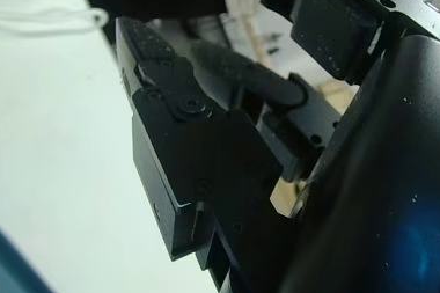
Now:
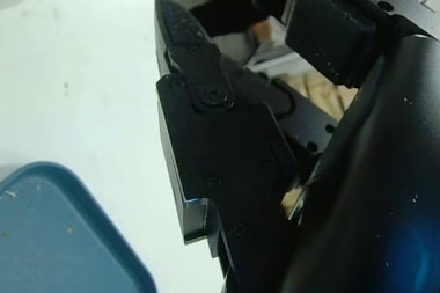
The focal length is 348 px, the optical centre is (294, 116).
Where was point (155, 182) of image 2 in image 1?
[97, 229]
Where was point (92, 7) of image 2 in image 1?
[26, 49]
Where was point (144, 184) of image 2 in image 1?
[83, 232]
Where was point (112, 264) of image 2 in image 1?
out of view
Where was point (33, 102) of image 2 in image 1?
out of view
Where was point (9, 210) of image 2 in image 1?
out of view
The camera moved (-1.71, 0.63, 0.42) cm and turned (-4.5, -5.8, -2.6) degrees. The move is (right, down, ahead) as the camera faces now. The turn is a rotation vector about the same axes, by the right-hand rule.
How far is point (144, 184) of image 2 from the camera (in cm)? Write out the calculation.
In image 1: (83, 232)
Lens distortion: small
With the camera's turn undone = (83, 232) rotated by (4.5, 5.8, 2.6) degrees = (128, 189)
Disparity in x = 128 − 144 = -16 px
Pixels from centre = 128 − 294 = -166 px
Depth = (focal length × move right − pixels from centre × move ahead) / disparity = (348 × (-1.71) − (-166) × 0.42) / (-16) = (-595.08 − (-69.72)) / (-16) = -525.36 / (-16) = 32.8 cm
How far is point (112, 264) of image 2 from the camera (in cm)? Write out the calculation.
In image 1: out of view, so can't triangulate
Estimated depth ≈ 26.2 cm
